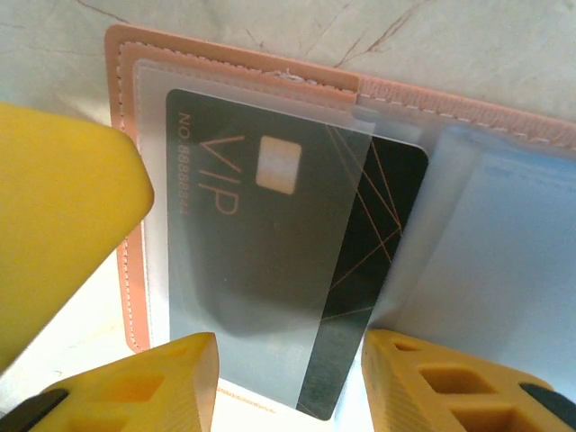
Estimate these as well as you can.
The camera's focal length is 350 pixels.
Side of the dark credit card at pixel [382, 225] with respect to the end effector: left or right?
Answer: Right!
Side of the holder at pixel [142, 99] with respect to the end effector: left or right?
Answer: Left!
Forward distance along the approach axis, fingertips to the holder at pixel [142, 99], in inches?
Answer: Estimated 0.8 inches.
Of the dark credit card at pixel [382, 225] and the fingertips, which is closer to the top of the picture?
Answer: The dark credit card at pixel [382, 225] is nearer the top of the picture than the fingertips.
